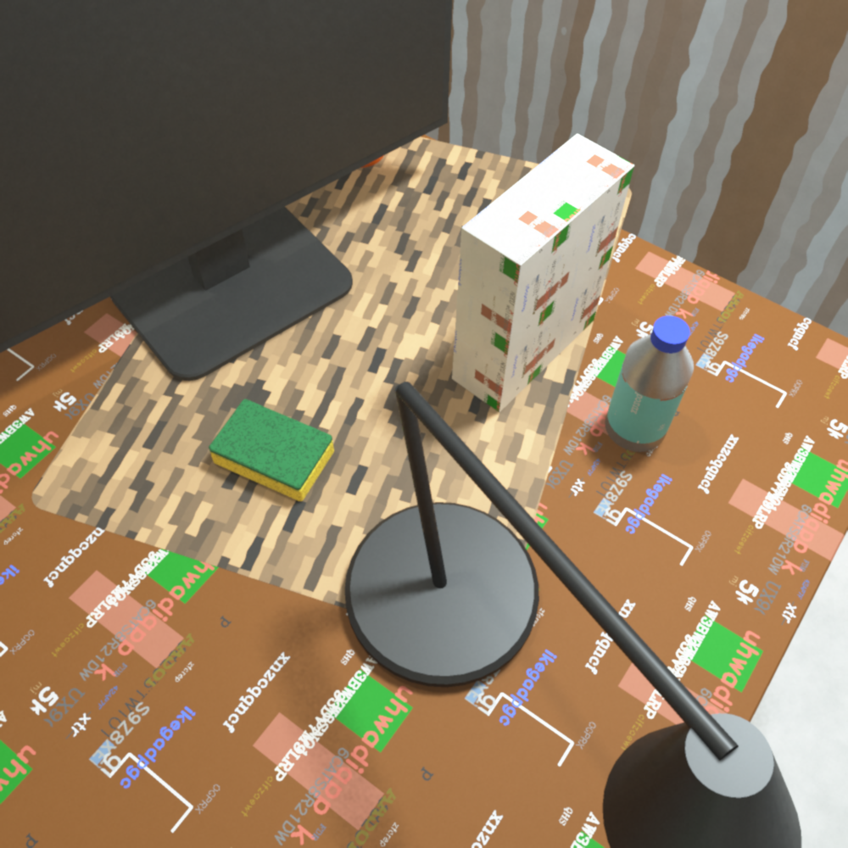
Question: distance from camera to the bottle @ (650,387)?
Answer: 772 mm

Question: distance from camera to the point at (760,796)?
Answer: 413 mm

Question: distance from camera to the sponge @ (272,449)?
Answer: 819 mm

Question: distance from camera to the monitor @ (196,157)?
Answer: 807 mm

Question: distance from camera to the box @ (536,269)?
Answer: 736 mm

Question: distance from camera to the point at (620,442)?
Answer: 853 mm

